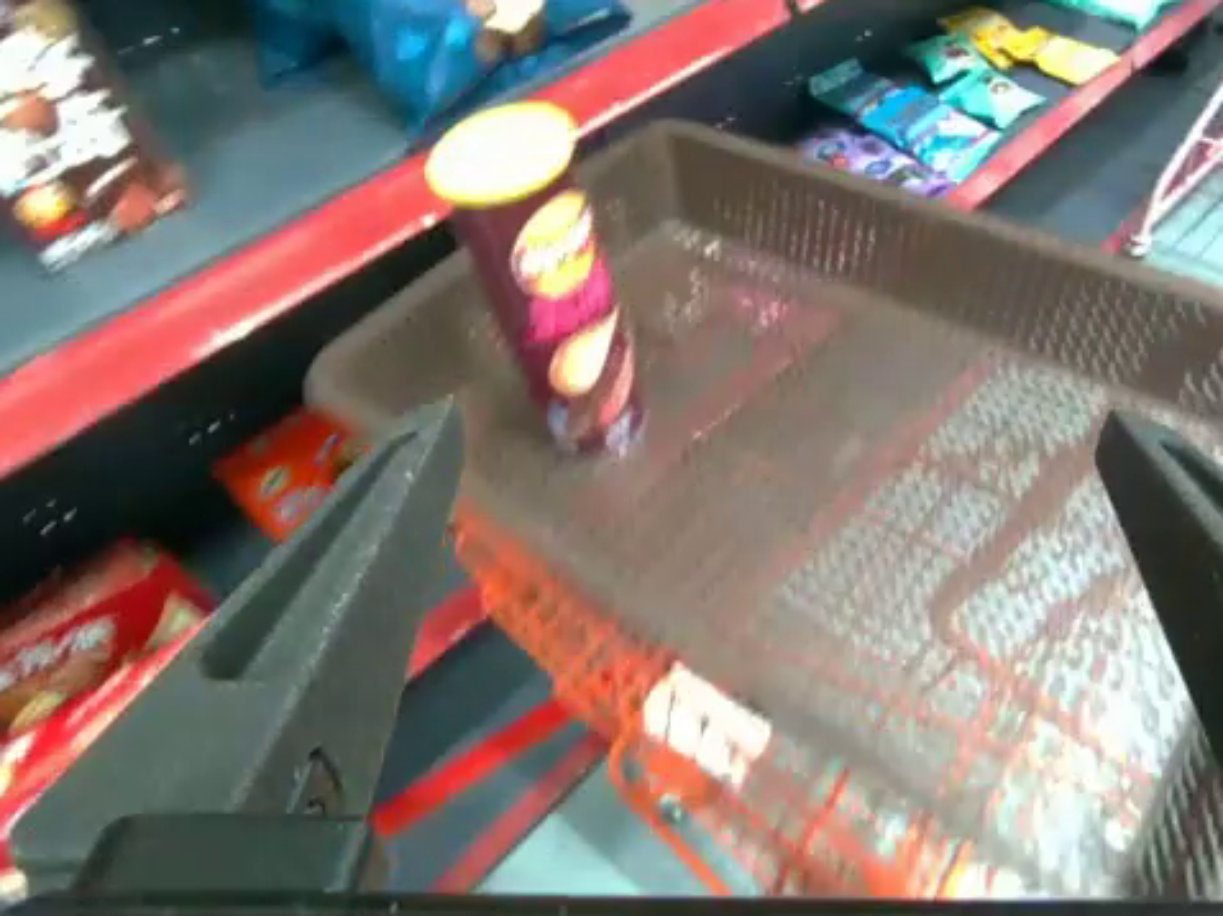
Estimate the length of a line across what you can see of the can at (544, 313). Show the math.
Real span: about 19.7 cm
Endpoints: (490, 111), (582, 452)
Span in pixels = sqrt((582 - 490)^2 + (452 - 111)^2) = 353 px
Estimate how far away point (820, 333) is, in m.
0.561
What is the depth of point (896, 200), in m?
0.529
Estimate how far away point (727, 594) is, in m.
0.448
